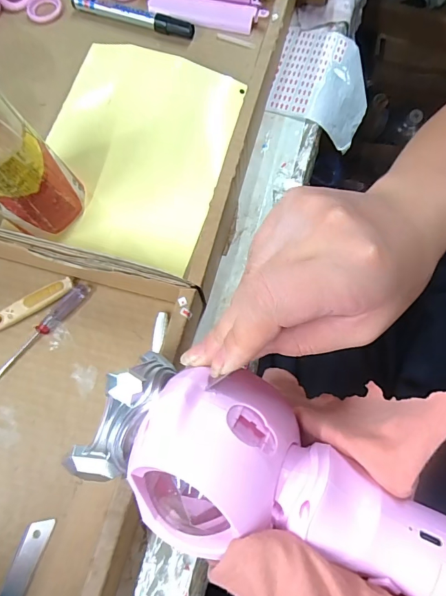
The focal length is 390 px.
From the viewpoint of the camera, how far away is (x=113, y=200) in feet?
1.116

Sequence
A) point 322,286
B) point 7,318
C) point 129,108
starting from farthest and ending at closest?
point 129,108
point 7,318
point 322,286

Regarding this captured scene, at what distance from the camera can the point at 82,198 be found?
1.107ft

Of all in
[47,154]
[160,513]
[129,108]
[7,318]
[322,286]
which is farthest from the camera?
[129,108]

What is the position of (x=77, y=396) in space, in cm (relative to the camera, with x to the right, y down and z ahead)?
(-11.5, 7.7, 30.8)

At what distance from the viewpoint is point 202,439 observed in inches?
6.35

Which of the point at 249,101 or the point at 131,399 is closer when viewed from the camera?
the point at 131,399

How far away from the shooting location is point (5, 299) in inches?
13.06

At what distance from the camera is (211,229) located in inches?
11.21

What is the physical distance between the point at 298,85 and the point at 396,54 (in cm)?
48.9

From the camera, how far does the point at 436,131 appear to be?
26.1 cm

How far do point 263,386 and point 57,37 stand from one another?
16.79 inches

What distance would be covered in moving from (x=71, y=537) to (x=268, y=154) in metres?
0.350

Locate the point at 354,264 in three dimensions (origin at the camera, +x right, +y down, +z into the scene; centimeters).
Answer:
(4.9, -1.2, 14.2)

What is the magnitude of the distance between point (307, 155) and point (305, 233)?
0.762 ft

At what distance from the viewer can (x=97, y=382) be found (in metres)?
0.309

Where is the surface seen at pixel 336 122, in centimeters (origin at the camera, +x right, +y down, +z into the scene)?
(11.3, -17.6, 38.3)

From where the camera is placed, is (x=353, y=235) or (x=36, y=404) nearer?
(x=353, y=235)

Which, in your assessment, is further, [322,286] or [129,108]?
[129,108]

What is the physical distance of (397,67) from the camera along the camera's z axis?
0.727 meters

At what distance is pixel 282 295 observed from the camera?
5.66 inches

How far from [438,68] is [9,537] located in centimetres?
92.5

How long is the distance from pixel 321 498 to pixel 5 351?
272 mm
